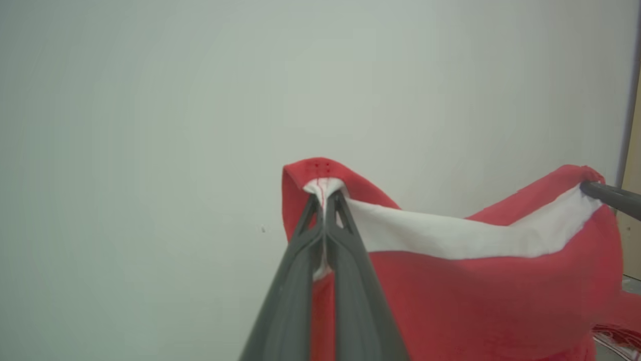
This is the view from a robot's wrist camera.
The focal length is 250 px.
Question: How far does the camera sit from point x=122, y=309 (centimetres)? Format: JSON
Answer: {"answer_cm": 34.2}

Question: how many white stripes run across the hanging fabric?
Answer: there's one white stripe.

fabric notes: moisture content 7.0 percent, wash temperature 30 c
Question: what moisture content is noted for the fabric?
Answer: the noted moisture content is 7.0 percent.

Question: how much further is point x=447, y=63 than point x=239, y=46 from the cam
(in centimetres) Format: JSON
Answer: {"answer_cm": 20.5}

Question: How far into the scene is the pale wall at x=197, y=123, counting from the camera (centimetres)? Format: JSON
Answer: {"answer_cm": 34.7}

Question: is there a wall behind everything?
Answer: yes, there is

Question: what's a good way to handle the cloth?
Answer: pinch it firmly and move slowly so it doesn't slip

